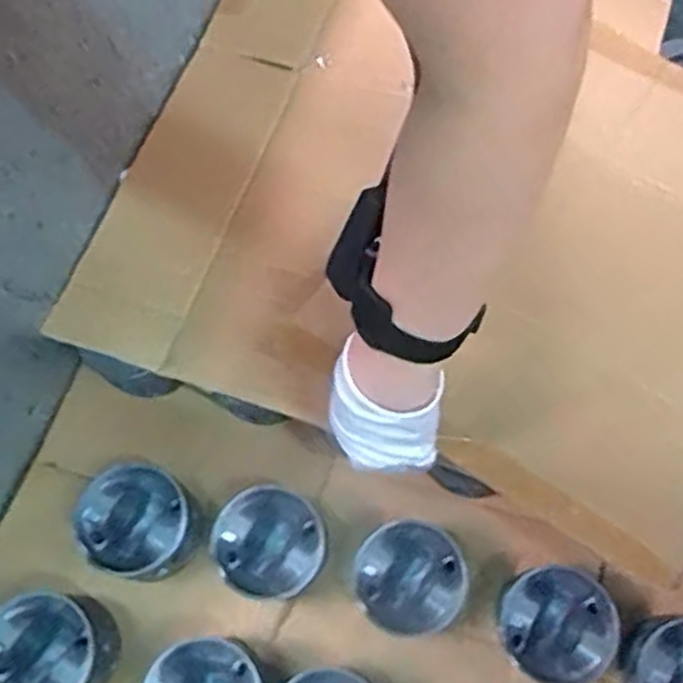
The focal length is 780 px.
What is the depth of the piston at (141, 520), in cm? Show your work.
Endpoints: (70, 517), (197, 517)
Actual span ~ 10.8 cm
Span in the image = 197 - 70 = 127 px
Depth = focal length * actual span / span in the image = 780 * 10.8 / 127 = 66.3 cm
